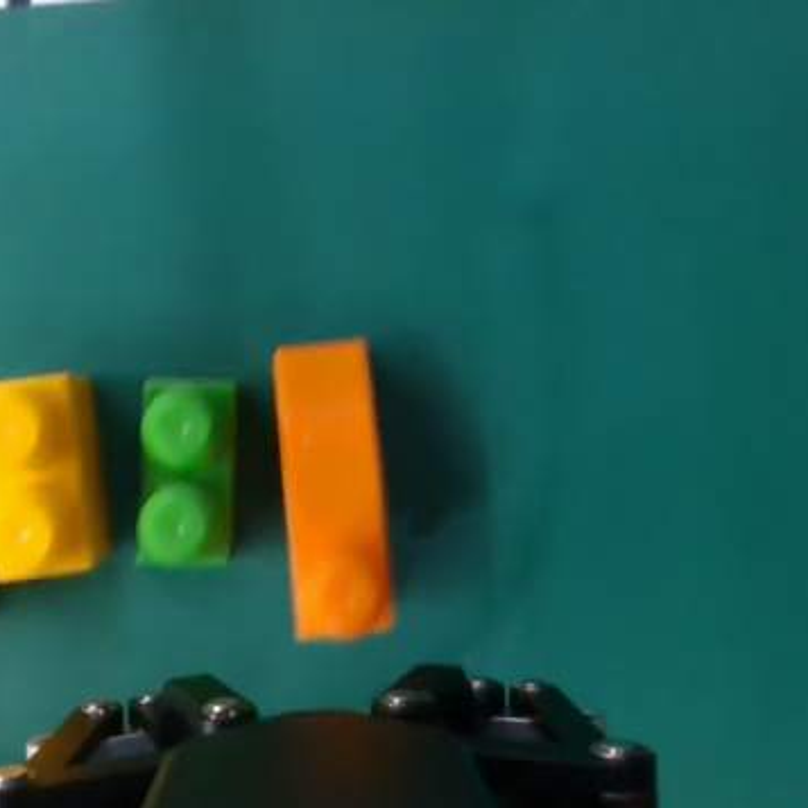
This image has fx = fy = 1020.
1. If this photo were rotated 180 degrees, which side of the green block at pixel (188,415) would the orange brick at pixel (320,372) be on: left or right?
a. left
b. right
a
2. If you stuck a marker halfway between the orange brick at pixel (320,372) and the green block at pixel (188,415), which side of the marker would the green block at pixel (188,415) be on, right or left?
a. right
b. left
b
